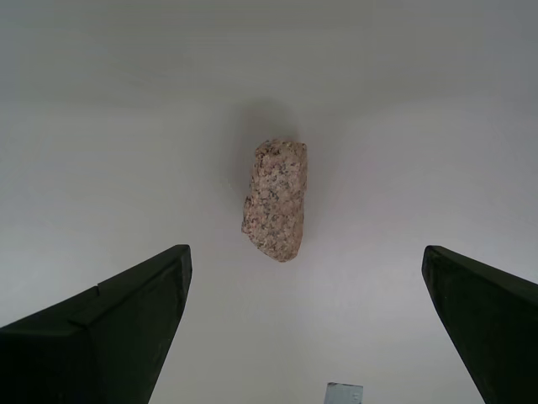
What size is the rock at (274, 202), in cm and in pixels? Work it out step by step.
Real span ≈ 5.8 cm
Edge pixels: (270, 256), (280, 140)
Span in pixels = sqrt((280 - 270)^2 + (256 - 140)^2) = 116 px
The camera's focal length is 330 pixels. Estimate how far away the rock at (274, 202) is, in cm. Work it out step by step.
Distance from the camera = focal length * real span / span in pixels = 330 * 5.8 / 116 = 16.5 cm
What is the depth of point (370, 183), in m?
0.186
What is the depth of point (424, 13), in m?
0.166
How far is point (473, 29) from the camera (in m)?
0.165
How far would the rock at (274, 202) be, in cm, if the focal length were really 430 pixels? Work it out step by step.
Distance from the camera = focal length * real span / span in pixels = 430 * 5.8 / 116 = 21.5 cm
